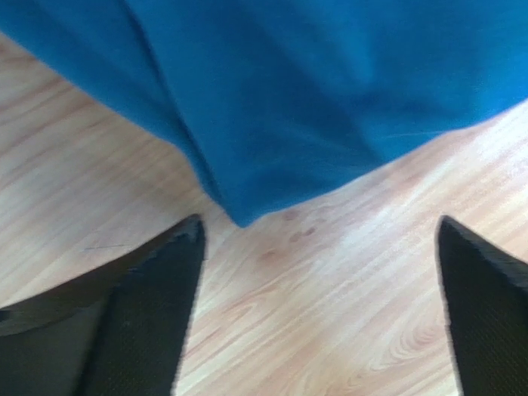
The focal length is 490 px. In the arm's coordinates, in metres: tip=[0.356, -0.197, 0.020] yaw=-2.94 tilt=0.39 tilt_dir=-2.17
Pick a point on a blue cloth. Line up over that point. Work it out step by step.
Blue cloth: at (304, 23)
Going straight down, the gripper lands at: (307, 199)
Offset right in the image ≈ -0.003 m
Offset up in the image ≈ 0.062 m
Image right, in the arm's axes = (cos(yaw), sin(yaw)) = (cos(-2.94), sin(-2.94)) = (-0.980, -0.200)
Image up, in the arm's axes = (-sin(yaw), cos(yaw)) = (0.200, -0.980)
Move = offset right × image right + offset up × image up = -0.003 × (-0.980, -0.200) + 0.062 × (0.200, -0.980) = (0.015, -0.060) m
Target = tip + move = (0.356, -0.197) + (0.015, -0.060) = (0.371, -0.257) m
Length of the move = √(0.015² + (-0.060)²) = 0.062 m
Lined up already (within 0.02 m)? 0.062 ≥ 0.02, so no
